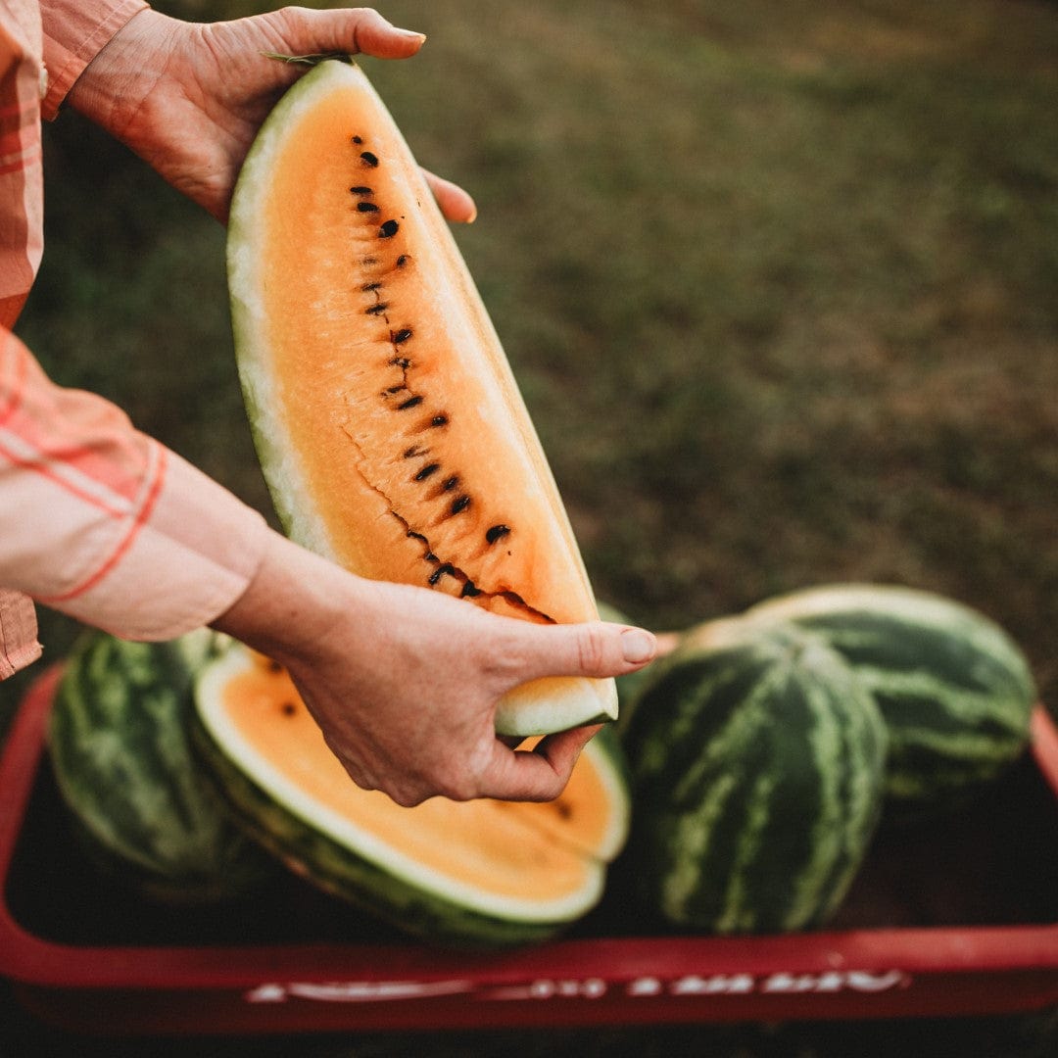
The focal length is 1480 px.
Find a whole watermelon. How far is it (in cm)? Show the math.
Pixel: (752, 781)
Edges: (736, 931), (769, 629)
Size in the image = √((769 - 736)² + (931 - 629)²) = 304 px
True size ≈ 16.9 cm
Depth = focal length × true size / size in the image = 1480 × 16.9 / 304 = 82.3 cm
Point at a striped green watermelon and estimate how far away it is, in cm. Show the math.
Pixel: (414, 844)
Edges: (196, 743), (599, 895)
Size in the image = √((599 - 196)² + (895 - 743)²) = 431 px
True size ≈ 22.1 cm
Depth = focal length × true size / size in the image = 1480 × 22.1 / 431 = 75.9 cm
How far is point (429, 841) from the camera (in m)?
0.761
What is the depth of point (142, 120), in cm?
73.4
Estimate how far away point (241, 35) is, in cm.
72.2
